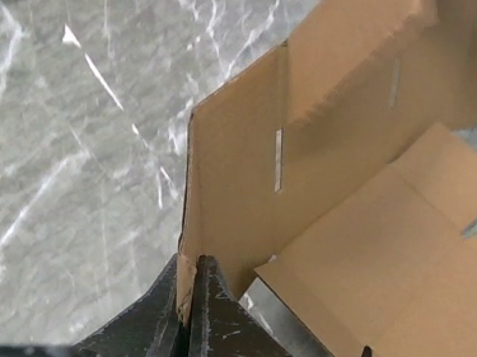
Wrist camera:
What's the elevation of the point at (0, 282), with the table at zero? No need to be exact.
Approximately 0 cm.
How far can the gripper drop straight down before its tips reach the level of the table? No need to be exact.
Approximately 12 cm.
